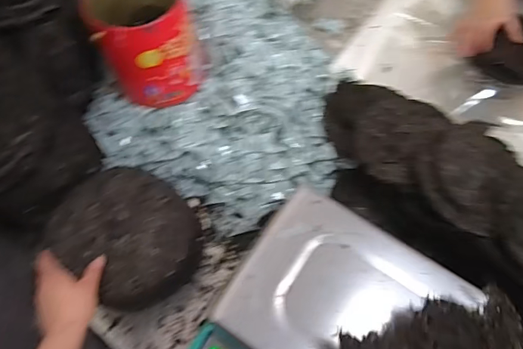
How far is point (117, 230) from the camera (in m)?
0.594
